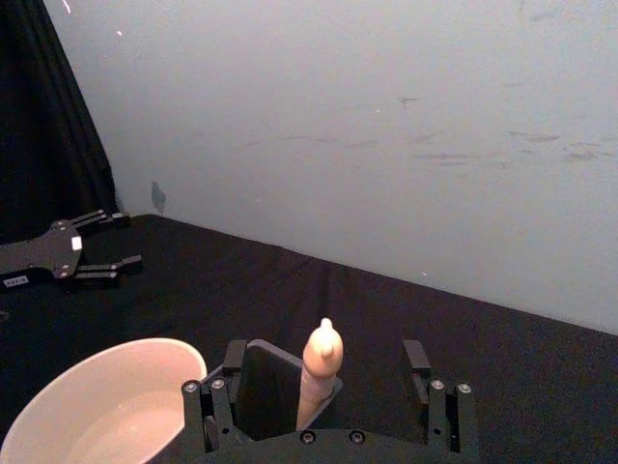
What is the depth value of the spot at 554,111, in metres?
0.316 metres.

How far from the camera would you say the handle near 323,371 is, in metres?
0.157 metres.

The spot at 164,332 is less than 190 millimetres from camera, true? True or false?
False.

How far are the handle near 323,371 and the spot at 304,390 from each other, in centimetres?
2.1 centimetres.

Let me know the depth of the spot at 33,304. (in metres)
0.571 metres.

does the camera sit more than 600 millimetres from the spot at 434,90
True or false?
False.

